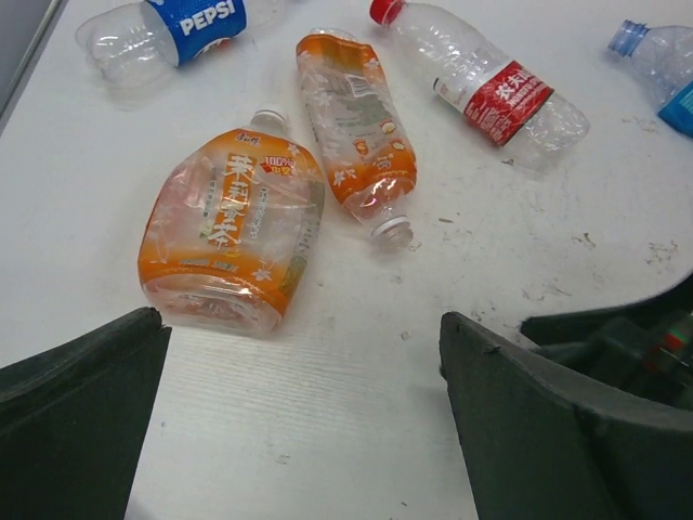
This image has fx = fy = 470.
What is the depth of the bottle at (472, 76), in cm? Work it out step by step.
Actual span ≈ 6.2 cm
Opposite edges: (450, 103), (496, 47)
Apparent span = √((496 − 450)² + (103 − 47)²) = 72 px
Distance = focal length × actual span ÷ apparent span = 470 × 6.2 ÷ 72 = 40.5 cm
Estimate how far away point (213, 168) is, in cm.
34.4
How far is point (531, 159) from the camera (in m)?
0.424
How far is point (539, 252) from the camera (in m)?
0.397
